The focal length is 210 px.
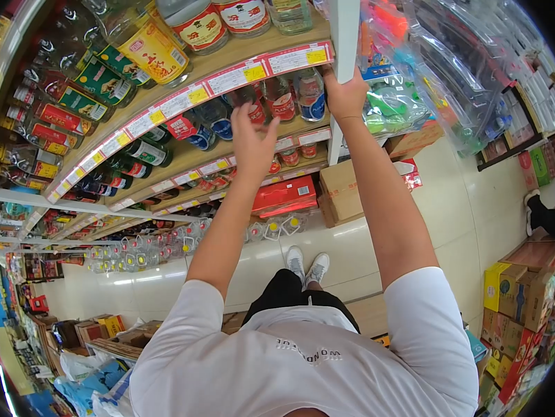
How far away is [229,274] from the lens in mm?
392

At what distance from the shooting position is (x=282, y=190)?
3.142 feet

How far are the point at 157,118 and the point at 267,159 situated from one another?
21.4 cm

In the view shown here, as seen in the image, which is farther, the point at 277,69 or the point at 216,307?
the point at 216,307

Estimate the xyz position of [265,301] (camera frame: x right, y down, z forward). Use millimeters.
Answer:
(-43, 369, 795)

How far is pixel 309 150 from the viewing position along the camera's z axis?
2.447ft

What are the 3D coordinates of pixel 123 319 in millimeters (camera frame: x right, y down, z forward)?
(-1863, 1363, 1840)

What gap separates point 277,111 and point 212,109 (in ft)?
0.51

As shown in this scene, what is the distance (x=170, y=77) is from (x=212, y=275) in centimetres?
34.7

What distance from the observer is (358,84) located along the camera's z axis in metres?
0.32

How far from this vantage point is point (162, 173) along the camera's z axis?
61.7 cm

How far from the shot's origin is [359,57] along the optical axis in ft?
1.28

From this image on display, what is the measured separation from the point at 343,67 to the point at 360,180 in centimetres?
19.0

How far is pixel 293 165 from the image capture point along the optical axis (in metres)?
0.83

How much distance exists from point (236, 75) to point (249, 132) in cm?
11.0

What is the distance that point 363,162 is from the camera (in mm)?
331

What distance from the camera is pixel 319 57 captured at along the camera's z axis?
10.03 inches

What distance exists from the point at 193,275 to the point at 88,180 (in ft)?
1.84

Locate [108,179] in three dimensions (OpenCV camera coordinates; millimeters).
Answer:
(-600, -106, 580)
